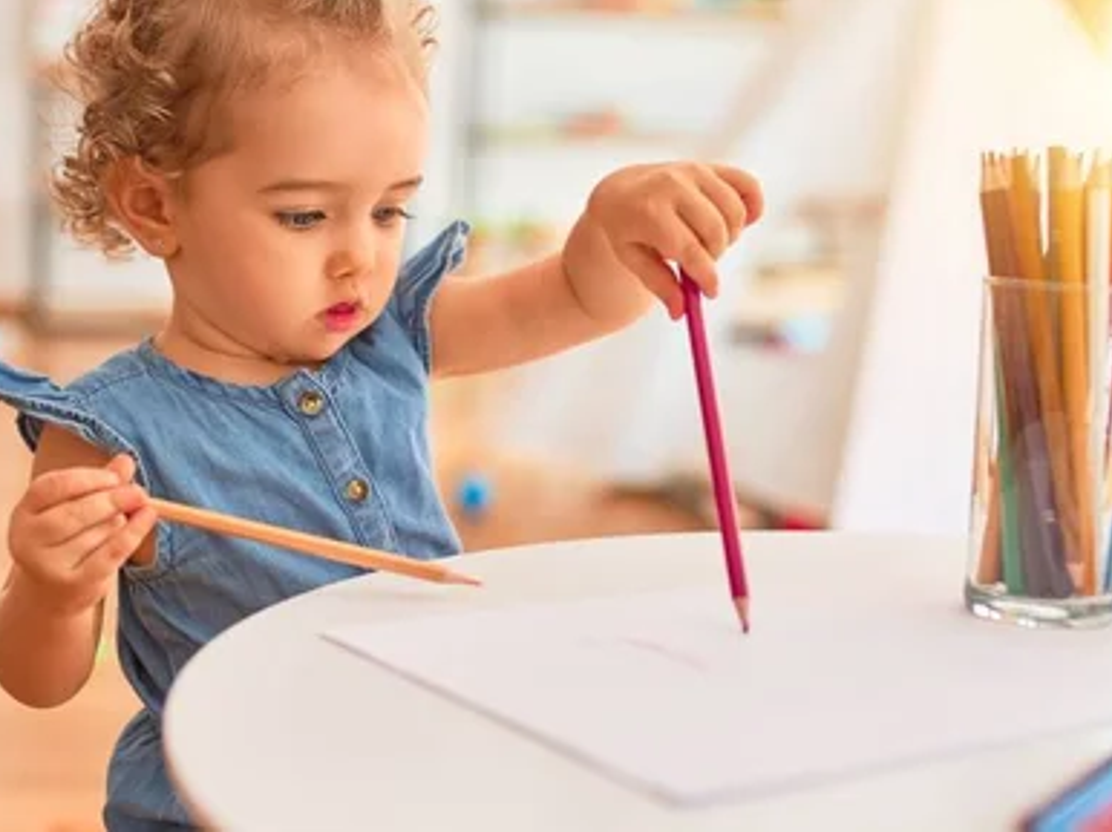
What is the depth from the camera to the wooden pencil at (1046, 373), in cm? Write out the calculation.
Edges: (1019, 154), (1080, 586)
True size across the view ≈ 15.6 cm
Size in the image = sqrt((1080 - 1019)^2 + (586 - 154)^2) = 436 px
Focal length ≈ 1990 px
Distance = focal length * true size / size in the image = 1990 * 15.6 / 436 = 71.2 cm
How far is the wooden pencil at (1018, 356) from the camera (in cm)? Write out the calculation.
Edges: (1005, 155), (1038, 595)
True size across the view ≈ 15.9 cm
Size in the image = sqrt((1038 - 1005)^2 + (595 - 155)^2) = 441 px
Distance = focal length * true size / size in the image = 1990 * 15.9 / 441 = 71.7 cm
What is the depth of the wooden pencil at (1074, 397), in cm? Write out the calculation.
Edges: (1066, 149), (1077, 584)
True size across the view ≈ 15.5 cm
Size in the image = sqrt((1077 - 1066)^2 + (584 - 149)^2) = 435 px
Distance = focal length * true size / size in the image = 1990 * 15.5 / 435 = 70.9 cm
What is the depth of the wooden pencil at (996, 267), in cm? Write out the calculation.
Edges: (999, 152), (996, 584)
True size across the view ≈ 15.7 cm
Size in the image = sqrt((999 - 996)^2 + (584 - 152)^2) = 432 px
Distance = focal length * true size / size in the image = 1990 * 15.7 / 432 = 72.3 cm
